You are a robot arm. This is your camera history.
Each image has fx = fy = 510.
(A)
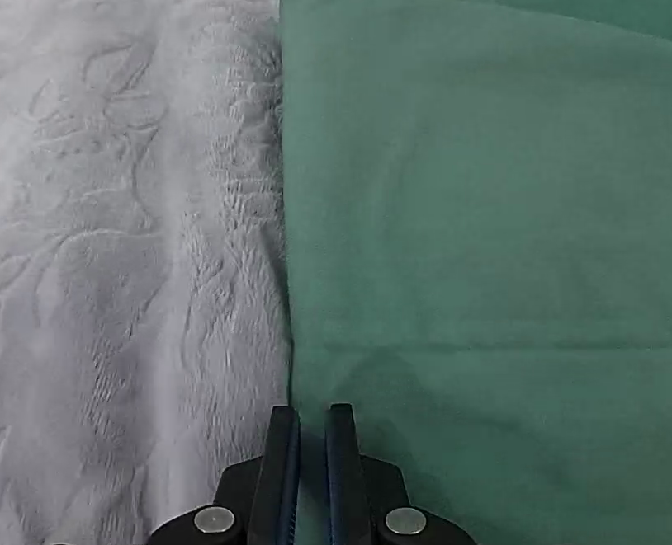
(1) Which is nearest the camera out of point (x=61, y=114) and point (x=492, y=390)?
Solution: Point (x=492, y=390), I think.
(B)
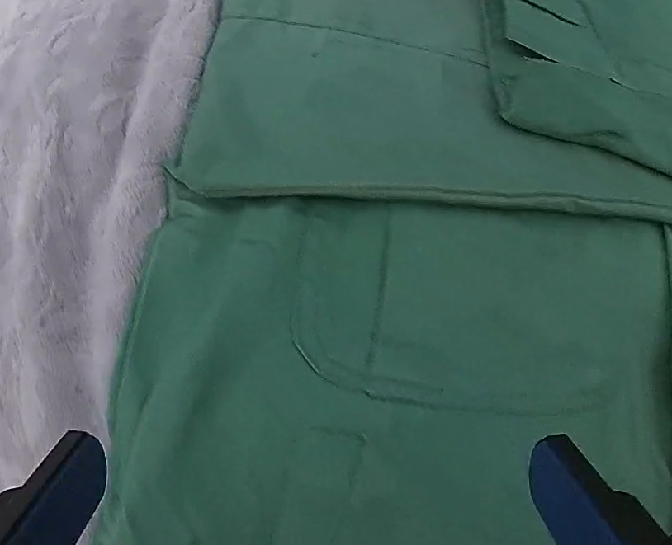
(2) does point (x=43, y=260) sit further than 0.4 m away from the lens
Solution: no
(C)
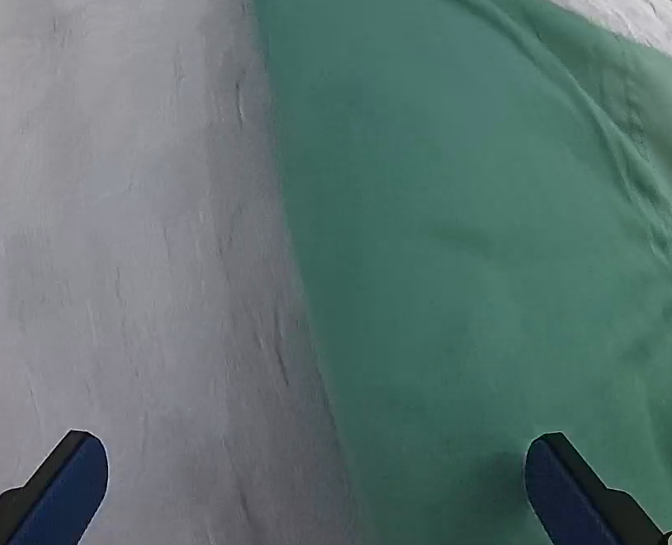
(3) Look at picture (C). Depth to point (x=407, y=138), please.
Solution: Estimated at 0.167 m.
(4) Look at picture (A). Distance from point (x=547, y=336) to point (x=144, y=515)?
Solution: I get 0.122 m.
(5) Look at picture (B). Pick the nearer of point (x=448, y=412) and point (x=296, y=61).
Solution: Point (x=448, y=412) is in front.
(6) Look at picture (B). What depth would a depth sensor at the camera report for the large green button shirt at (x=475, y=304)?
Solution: 0.202 m.
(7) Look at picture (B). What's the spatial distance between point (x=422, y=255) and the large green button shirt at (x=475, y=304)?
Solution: My estimate is 0.030 m.
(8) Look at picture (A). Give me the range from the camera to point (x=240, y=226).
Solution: 0.153 m.
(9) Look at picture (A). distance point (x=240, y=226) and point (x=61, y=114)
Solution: They're about 0.113 m apart.
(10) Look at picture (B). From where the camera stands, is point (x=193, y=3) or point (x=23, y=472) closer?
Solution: Closer: point (x=23, y=472)
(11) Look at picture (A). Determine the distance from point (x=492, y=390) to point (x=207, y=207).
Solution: Best guess: 0.102 m.
